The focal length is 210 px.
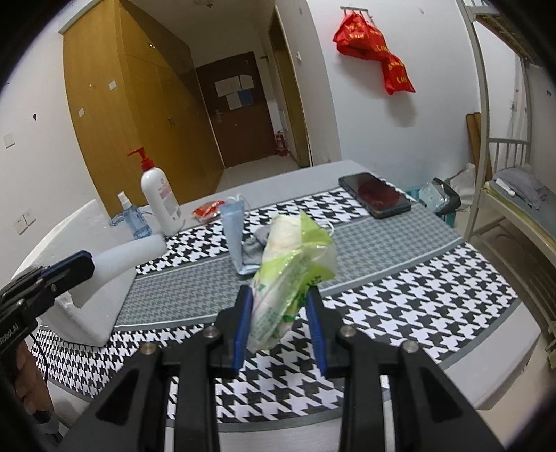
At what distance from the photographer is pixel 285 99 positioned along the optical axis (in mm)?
2345

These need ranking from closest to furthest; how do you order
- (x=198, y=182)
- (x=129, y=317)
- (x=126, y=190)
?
1. (x=129, y=317)
2. (x=126, y=190)
3. (x=198, y=182)

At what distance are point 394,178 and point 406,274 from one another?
146.4 centimetres

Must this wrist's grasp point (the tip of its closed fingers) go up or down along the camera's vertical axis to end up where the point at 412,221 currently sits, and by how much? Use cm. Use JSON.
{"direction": "up", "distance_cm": 6.0}

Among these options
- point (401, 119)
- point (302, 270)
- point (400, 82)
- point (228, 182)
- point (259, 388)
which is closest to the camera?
point (302, 270)

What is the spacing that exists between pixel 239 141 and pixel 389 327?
3.918 meters

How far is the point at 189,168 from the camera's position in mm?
2035

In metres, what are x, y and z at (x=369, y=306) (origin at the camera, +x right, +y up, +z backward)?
(0.093, -0.071, -0.194)

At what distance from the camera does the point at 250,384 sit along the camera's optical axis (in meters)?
0.156

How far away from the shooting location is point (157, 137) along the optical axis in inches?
54.77

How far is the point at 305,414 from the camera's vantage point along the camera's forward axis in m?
0.124

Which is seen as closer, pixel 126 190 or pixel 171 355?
pixel 171 355

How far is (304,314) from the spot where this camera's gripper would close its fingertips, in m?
0.093

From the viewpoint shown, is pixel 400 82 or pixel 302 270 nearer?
pixel 302 270

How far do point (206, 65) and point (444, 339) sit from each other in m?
4.209

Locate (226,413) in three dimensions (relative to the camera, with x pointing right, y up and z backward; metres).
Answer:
(-0.045, -0.153, -0.133)

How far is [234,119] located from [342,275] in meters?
3.832

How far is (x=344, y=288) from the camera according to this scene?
22.2 centimetres

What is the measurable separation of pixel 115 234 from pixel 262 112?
11.573 ft

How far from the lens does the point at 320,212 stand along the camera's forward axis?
0.360m

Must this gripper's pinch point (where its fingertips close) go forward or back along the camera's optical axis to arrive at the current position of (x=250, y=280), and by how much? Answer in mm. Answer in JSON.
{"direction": "forward", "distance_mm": 137}

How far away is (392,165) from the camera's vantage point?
1.330 metres

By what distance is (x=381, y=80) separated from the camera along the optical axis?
98.3 cm

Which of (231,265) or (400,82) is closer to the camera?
(231,265)

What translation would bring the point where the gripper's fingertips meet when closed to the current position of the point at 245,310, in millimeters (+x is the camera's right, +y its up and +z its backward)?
(-17, 1, 31)

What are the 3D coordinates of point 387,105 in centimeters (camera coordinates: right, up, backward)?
(72.7, 87.1, -108.4)

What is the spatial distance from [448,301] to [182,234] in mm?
459
